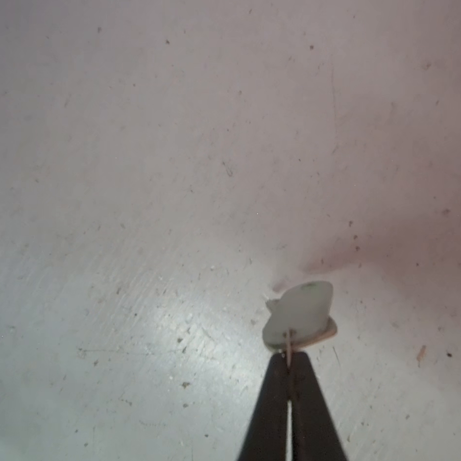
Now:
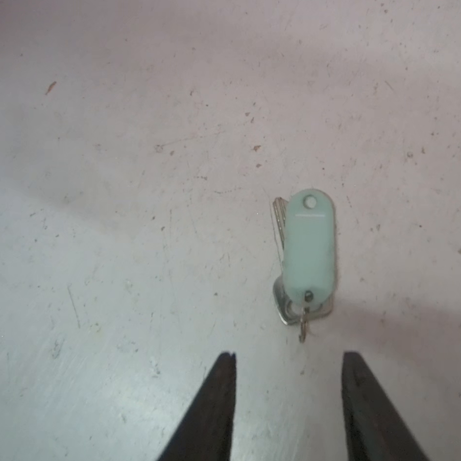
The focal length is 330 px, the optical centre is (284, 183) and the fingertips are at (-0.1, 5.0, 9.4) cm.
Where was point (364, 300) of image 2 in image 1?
out of view
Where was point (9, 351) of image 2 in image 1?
out of view
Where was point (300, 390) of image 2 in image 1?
out of view
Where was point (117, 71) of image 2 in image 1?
[29, 227]
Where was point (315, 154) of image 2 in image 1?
[244, 409]
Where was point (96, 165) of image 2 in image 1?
[13, 352]
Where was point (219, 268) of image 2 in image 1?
out of view
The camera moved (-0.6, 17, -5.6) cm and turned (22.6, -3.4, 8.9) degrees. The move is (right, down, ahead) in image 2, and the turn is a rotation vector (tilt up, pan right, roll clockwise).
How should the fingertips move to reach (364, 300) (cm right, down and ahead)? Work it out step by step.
Match in image 1: out of view, so can't triangulate
Depth by eye ≈ 13.7 cm
Right of the camera ≈ 3.3 cm
Down from the camera ≈ 4.6 cm
Offset = (right, down, depth) − fingertips = (3.3, 4.6, 13.7) − (-0.1, 5.0, 9.4) = (3.4, -0.4, 4.3) cm
Is that point where the fingertips would close? no
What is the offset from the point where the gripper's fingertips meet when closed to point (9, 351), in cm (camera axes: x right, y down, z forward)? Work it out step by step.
Match in image 1: out of view, so can't triangulate
Depth by eye ≈ 15.6 cm
Right of the camera ≈ -13.1 cm
Down from the camera ≈ 7.4 cm
Offset = (right, down, depth) − fingertips = (-13.1, 7.4, 15.6) − (-0.1, 5.0, 9.4) = (-13.0, 2.4, 6.2) cm
Is that point where the fingertips would close? no
